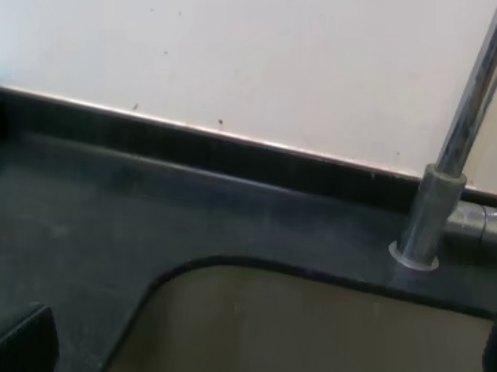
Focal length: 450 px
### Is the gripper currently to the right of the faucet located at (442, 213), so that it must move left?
no

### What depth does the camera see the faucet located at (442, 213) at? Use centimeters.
40.0 centimetres

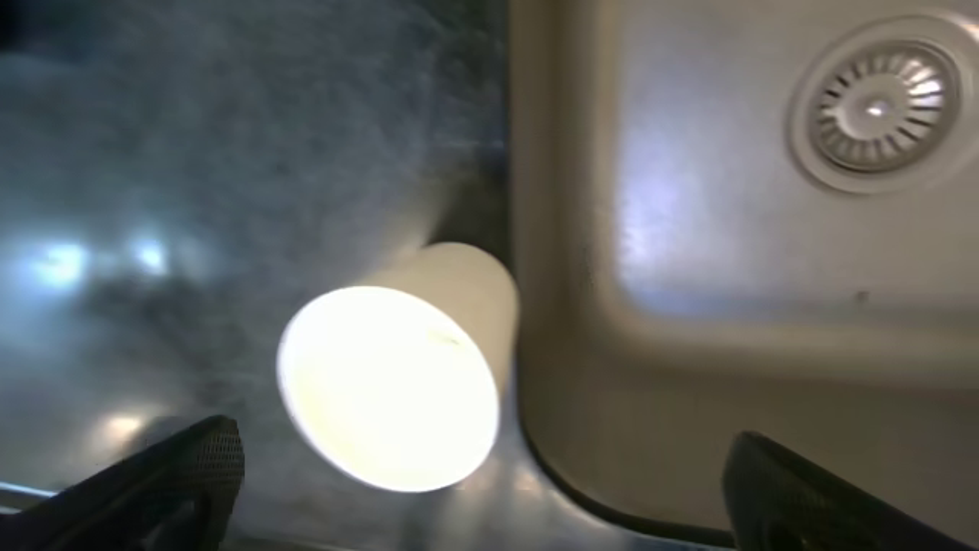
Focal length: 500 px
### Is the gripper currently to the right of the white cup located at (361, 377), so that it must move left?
yes

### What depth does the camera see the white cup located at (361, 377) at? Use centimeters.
17.9 centimetres

